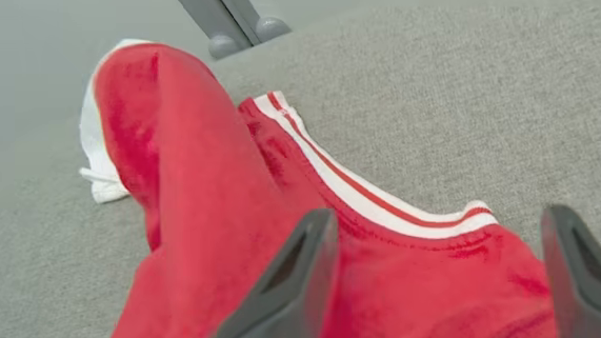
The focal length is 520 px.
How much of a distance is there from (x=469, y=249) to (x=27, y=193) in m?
0.303

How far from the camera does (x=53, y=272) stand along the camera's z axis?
0.302 metres

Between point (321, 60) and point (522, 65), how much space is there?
0.428 feet

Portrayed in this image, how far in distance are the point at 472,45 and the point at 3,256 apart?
29.1 cm

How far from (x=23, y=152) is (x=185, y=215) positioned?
0.292 metres

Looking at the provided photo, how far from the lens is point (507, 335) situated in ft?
0.417

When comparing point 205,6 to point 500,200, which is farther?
point 205,6

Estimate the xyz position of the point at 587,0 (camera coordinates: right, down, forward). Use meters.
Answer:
(0.151, -0.090, 0.251)

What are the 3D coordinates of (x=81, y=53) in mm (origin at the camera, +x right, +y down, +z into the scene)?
(-271, -147, 737)

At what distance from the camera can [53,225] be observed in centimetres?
33.2

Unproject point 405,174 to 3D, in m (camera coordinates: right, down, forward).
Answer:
(0.048, 0.002, 0.231)

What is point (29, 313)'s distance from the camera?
0.952ft

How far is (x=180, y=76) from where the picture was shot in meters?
0.233

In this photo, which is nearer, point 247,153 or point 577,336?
point 577,336

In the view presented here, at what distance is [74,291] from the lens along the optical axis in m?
0.283

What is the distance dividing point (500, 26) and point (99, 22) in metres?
0.561

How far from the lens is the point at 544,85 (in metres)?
0.226

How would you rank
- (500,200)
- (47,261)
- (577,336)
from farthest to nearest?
(47,261) > (500,200) > (577,336)

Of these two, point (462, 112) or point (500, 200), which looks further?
point (462, 112)

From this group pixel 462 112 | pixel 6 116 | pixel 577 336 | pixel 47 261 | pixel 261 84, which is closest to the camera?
pixel 577 336

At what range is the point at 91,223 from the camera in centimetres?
31.5

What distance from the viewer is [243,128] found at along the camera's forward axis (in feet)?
0.725

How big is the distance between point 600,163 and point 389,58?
0.141 m
